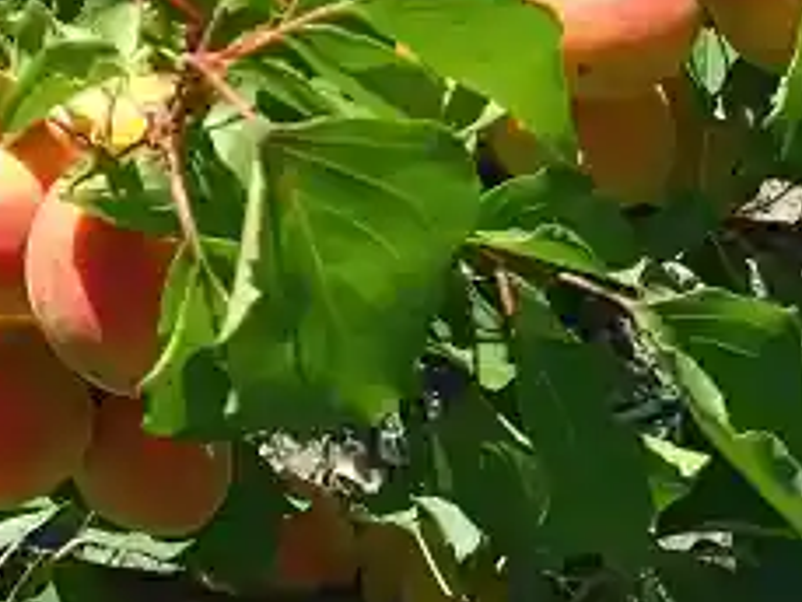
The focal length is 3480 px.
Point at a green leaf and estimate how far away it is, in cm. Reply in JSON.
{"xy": [344, 264], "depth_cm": 69.6}
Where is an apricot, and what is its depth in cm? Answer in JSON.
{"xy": [96, 292], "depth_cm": 74.3}
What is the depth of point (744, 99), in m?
0.963
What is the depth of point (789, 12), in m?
0.799
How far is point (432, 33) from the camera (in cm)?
71.2
